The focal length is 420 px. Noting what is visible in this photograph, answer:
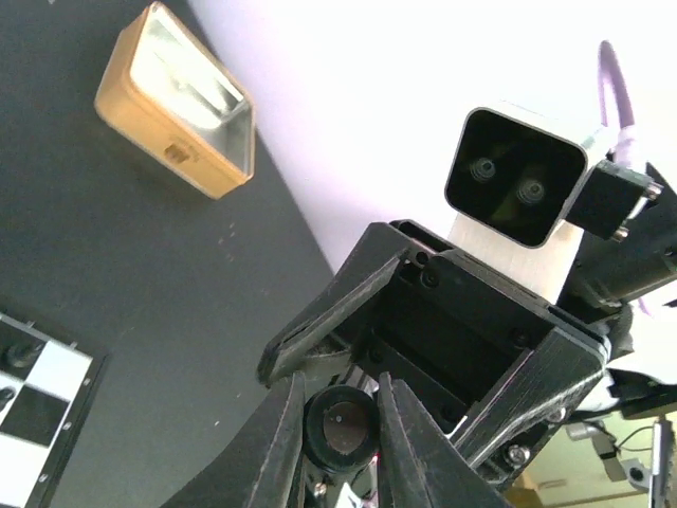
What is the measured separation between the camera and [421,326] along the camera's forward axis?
0.574ft

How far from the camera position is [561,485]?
10.700 ft

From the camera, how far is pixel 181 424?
1.200 ft

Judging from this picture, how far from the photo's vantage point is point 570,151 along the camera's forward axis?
0.126 m

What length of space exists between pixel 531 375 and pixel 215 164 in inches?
17.81

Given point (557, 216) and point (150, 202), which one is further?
point (150, 202)

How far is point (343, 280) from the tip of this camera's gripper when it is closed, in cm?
5.5

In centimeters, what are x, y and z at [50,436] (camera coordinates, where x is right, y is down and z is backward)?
(-18.5, 11.5, -26.2)

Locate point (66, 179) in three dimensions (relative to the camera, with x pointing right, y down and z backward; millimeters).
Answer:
(-244, -69, -365)

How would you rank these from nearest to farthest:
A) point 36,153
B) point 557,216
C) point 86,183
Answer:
point 557,216 → point 36,153 → point 86,183

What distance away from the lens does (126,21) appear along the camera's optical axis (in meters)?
0.539

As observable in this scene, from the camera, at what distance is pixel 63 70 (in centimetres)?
41.3

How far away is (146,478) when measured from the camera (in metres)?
0.319

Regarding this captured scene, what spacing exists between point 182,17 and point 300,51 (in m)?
0.205

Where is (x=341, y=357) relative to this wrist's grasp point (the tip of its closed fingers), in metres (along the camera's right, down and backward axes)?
(0.000, 0.008, -0.074)

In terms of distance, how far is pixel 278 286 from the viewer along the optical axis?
594 mm

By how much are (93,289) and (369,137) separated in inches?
20.94

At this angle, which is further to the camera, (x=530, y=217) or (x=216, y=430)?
(x=216, y=430)

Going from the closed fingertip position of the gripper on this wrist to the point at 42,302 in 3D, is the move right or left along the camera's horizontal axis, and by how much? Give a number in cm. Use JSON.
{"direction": "left", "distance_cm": 22.3}

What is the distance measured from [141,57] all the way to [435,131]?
45.8 cm

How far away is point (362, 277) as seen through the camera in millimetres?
147

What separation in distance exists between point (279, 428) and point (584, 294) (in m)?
0.200

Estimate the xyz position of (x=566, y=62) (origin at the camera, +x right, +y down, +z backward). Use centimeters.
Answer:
(34.3, -29.4, -62.3)

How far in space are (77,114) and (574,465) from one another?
3.892 m

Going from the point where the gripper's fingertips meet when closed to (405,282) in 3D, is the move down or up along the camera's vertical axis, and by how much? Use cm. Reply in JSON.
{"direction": "up", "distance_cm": 2.2}

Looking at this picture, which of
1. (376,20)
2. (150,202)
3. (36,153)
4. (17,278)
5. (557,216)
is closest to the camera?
(557,216)

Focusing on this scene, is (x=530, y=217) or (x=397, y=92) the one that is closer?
(x=530, y=217)
